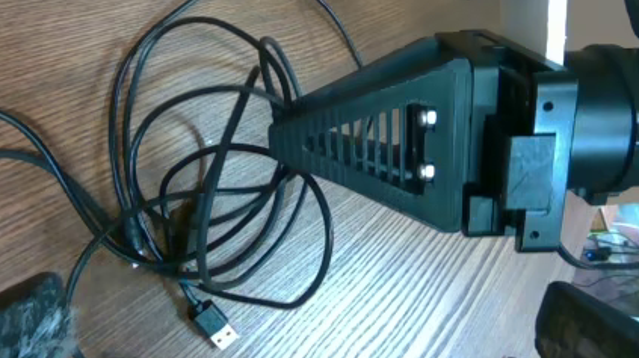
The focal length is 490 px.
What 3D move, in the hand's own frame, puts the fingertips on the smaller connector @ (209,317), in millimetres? left 53mm, then down 135mm, then forward 120mm
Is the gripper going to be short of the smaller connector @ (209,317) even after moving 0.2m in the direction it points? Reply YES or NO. NO
